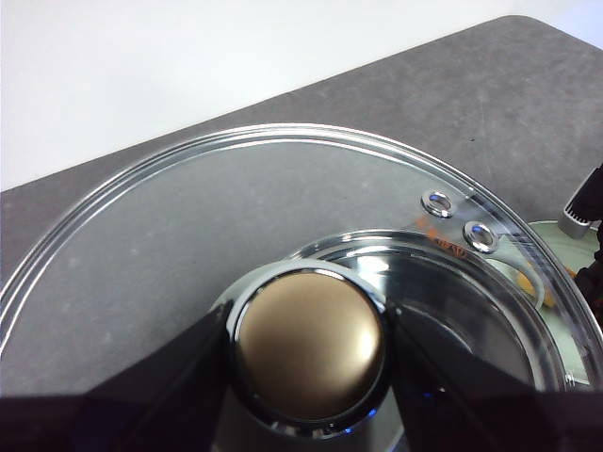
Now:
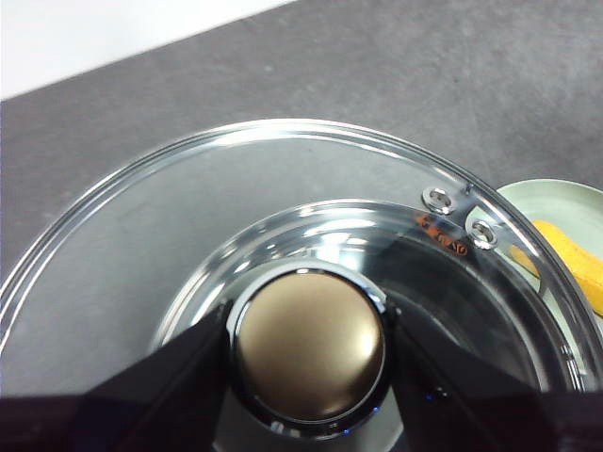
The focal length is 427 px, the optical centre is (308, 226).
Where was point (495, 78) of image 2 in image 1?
[507, 137]
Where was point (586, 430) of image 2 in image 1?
on the gripper
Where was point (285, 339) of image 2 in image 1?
moved
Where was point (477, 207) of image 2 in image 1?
moved
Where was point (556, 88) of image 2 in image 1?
[563, 144]
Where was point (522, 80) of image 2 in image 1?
[532, 138]
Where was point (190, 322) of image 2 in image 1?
hidden
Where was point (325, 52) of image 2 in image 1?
[358, 118]
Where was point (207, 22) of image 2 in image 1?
[260, 96]
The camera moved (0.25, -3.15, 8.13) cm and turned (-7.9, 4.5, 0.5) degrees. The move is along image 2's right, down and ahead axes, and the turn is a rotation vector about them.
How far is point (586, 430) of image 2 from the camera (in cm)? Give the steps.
Same point in image 1: it moves with the camera, so can't triangulate
Estimated depth ≈ 5.2 cm
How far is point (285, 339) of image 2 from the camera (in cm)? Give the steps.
Same point in image 1: it moved, so can't triangulate
Estimated depth ≈ 10.5 cm
